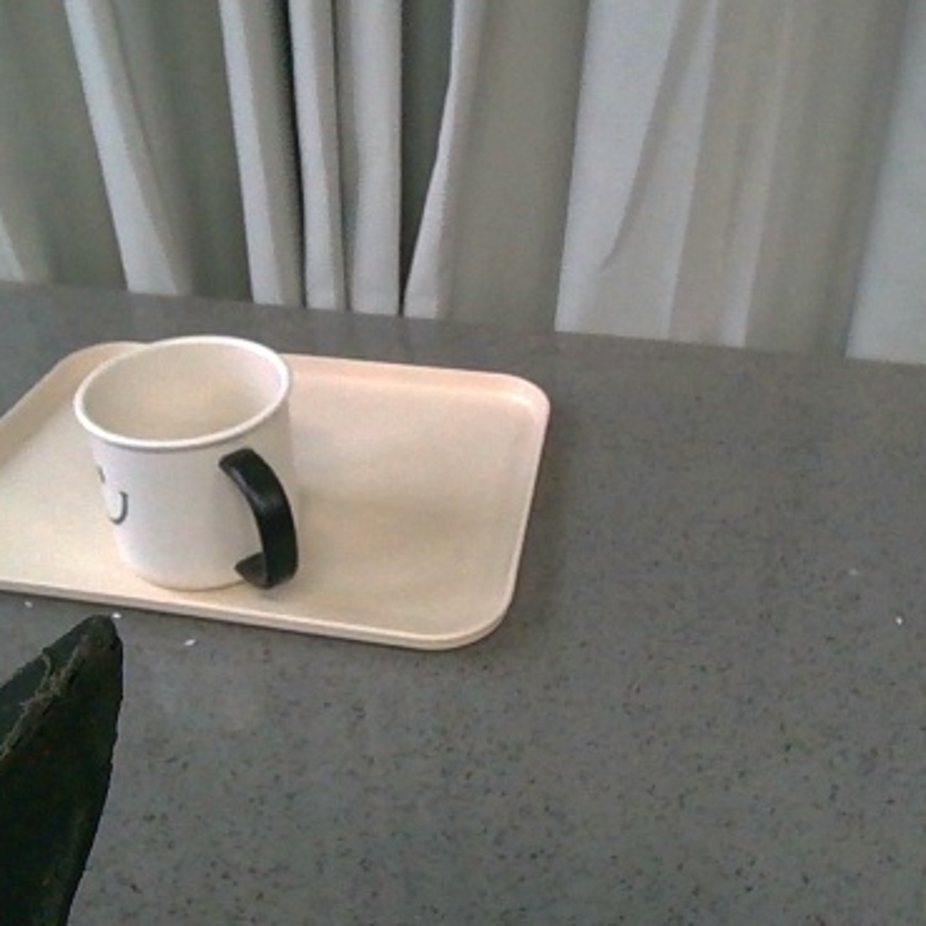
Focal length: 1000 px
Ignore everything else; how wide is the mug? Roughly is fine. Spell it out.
Three inches.
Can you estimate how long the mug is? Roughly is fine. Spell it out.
Five inches.
